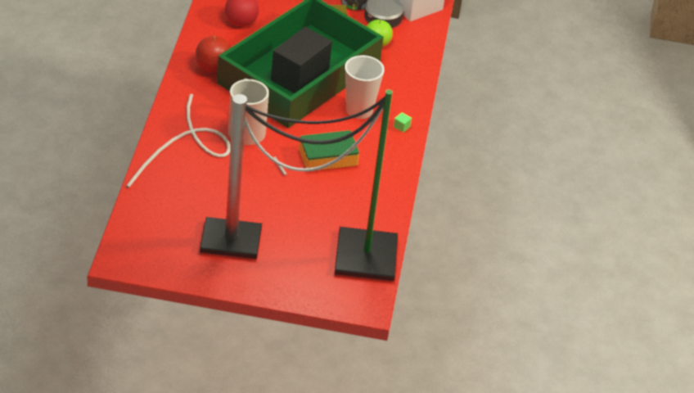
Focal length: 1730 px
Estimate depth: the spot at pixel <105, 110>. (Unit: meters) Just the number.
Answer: 4.75
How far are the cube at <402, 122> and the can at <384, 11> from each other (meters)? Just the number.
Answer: 0.35
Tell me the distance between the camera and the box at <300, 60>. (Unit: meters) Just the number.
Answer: 3.56
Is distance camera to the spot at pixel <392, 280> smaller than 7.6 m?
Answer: yes
